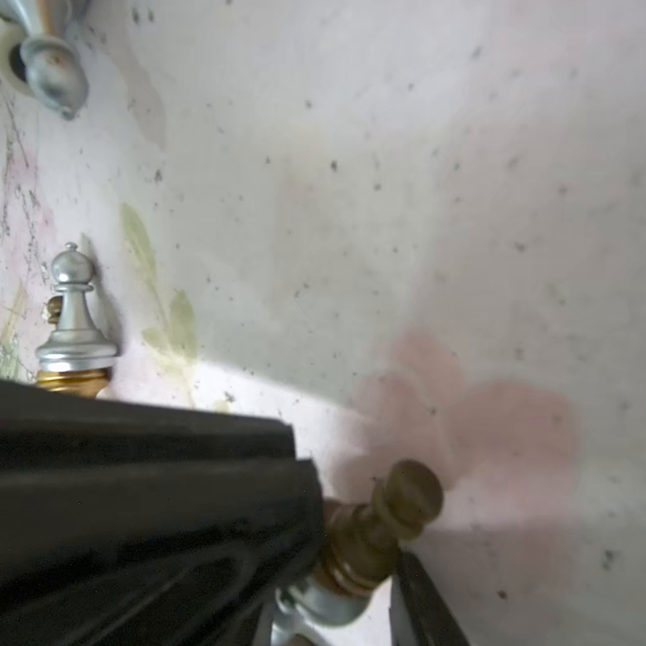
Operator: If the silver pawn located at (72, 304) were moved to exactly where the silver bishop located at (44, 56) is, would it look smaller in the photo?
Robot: No
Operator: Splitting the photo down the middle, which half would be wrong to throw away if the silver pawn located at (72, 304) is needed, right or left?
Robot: Left
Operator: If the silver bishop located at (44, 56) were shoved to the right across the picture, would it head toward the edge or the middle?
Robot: The middle
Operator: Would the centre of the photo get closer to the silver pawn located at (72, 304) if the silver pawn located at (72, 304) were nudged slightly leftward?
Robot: No
